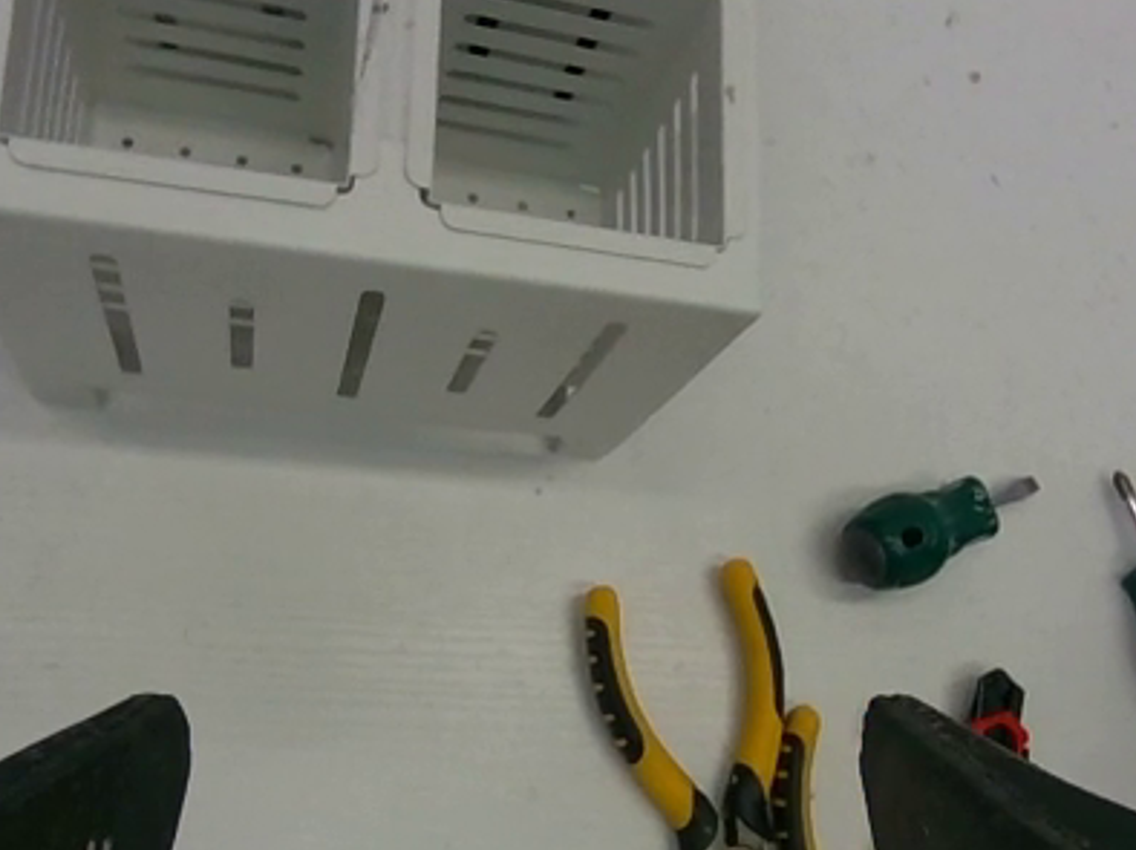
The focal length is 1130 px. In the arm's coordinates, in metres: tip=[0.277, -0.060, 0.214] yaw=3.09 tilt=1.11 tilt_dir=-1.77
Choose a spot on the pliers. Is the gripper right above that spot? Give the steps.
Pliers: pixel (725, 837)
Spot straight below the gripper: (362, 783)
Error right in the picture ≈ 0.120 m
Error up in the picture ≈ -0.018 m
Picture right, in the arm's axes = (cos(yaw), sin(yaw)) = (cos(3.09), sin(3.09)) = (-0.999, 0.052)
Picture up, in the arm's axes = (-sin(yaw), cos(yaw)) = (-0.052, -0.999)
Move = error right · picture right + error up · picture up = 0.120 · (-0.999, 0.052) + (-0.018) · (-0.052, -0.999) = (-0.119, 0.024) m
New position = tip + move = (0.277, -0.060) + (-0.119, 0.024) = (0.158, -0.036) m
Length of the move = √((-0.119)² + 0.024²) = 0.121 m
Lined up (within 0.02 m)? 0.121 ≥ 0.02, so no
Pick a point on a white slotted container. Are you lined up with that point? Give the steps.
White slotted container: pixel (387, 168)
Spot straight below the gripper: (362, 783)
Error right in the picture ≈ -0.011 m (as if seen from straight overhead; perspective puts the point's pixel right of the landing spot)
Error up in the picture ≈ 0.131 m
Picture right, in the arm's axes = (cos(yaw), sin(yaw)) = (cos(3.09), sin(3.09)) = (-0.999, 0.052)
Picture up, in the arm's axes = (-sin(yaw), cos(yaw)) = (-0.052, -0.999)
Move = error right · picture right + error up · picture up = -0.011 · (-0.999, 0.052) + 0.131 · (-0.052, -0.999) = (0.004, -0.131) m
New position = tip + move = (0.277, -0.060) + (0.004, -0.131) = (0.281, -0.191) m
Length of the move = √(0.004² + (-0.131)²) = 0.131 m
Lined up (within 0.02 m)? 0.131 ≥ 0.02, so no
